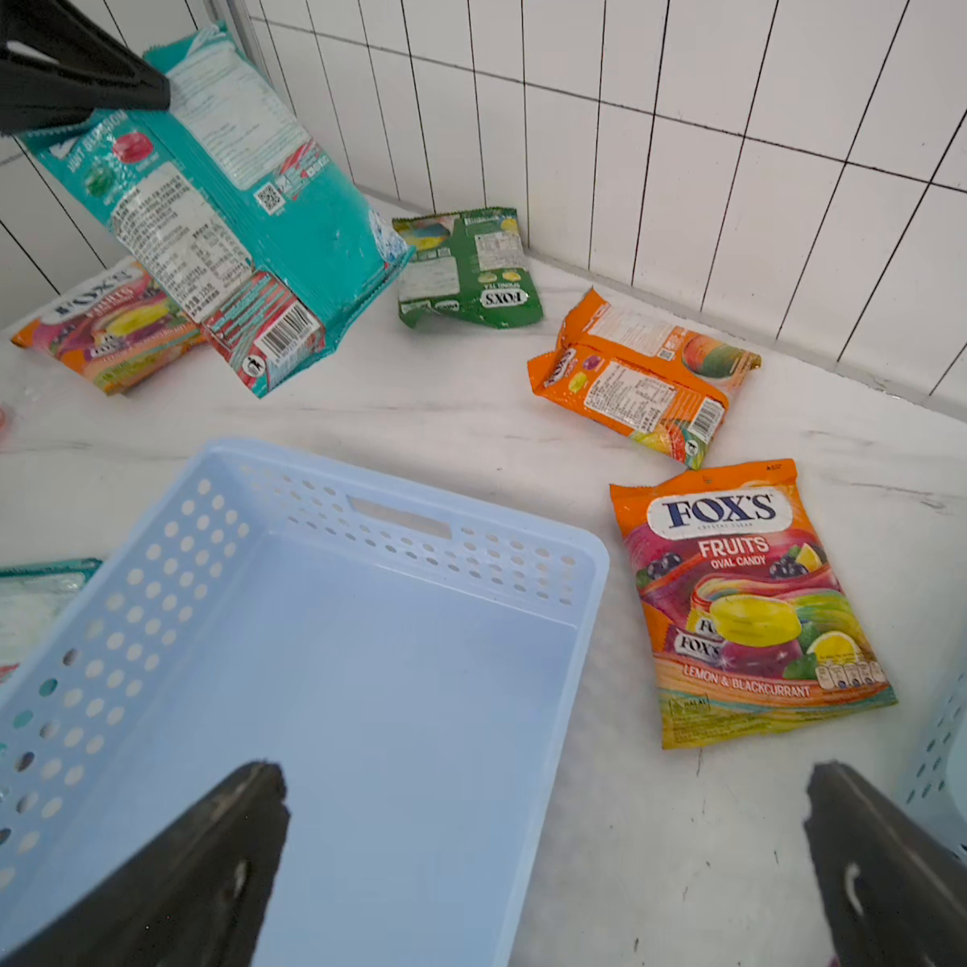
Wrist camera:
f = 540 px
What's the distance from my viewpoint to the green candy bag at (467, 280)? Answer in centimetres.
Approximately 52.2cm.
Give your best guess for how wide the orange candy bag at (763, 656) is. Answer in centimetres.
Best guess: 12.3cm.
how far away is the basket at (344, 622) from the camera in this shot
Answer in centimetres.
That's 34.3cm.
